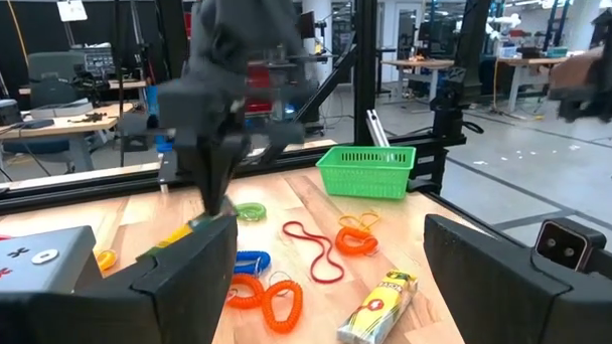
> quick q: the point at x=461, y=134 under 100cm from the cam?
yep
> How far away from the viewer does the point at x=92, y=34 sit in cm?
approx. 356cm
> What's the z-distance of the point at x=7, y=88 from the camera in cm?
approx. 333cm
